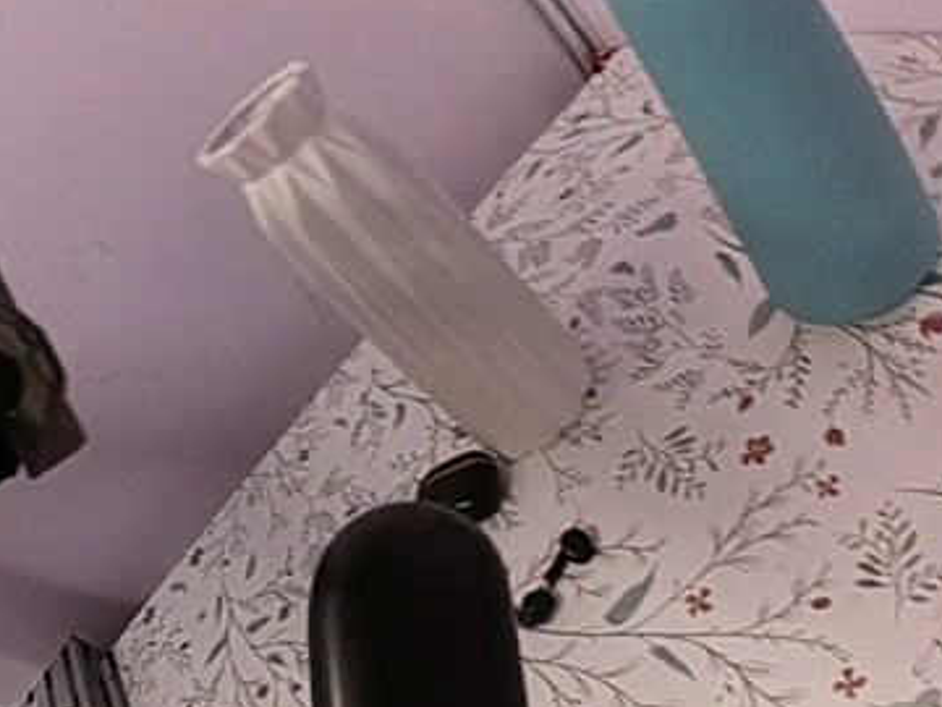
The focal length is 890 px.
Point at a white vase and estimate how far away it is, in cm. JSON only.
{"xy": [367, 229], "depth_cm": 40.4}
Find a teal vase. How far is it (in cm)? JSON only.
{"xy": [767, 95], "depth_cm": 32.4}
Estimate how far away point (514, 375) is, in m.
0.469
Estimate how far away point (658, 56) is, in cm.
33.4
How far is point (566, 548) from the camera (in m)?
0.430
